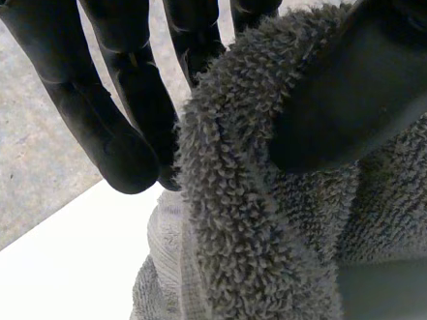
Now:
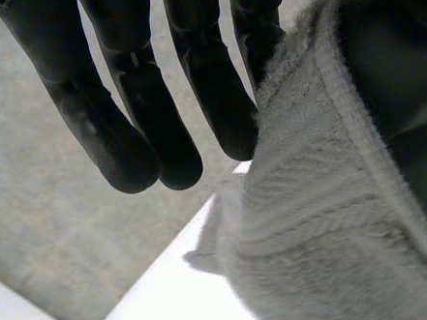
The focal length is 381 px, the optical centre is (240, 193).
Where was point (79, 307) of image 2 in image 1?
out of view
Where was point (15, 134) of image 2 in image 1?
out of view
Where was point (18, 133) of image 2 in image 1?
out of view
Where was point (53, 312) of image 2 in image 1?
out of view
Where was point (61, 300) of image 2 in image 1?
out of view
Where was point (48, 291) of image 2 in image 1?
out of view
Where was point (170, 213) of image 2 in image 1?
out of view
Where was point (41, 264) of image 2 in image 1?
out of view
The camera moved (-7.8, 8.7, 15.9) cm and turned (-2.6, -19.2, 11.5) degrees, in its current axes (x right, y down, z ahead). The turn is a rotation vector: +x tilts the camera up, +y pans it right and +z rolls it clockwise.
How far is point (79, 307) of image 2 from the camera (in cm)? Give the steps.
Match in image 1: out of view, so can't triangulate
Depth: about 61.6 cm
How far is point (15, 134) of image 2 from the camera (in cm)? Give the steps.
Match in image 1: out of view, so can't triangulate
Depth: about 56.3 cm
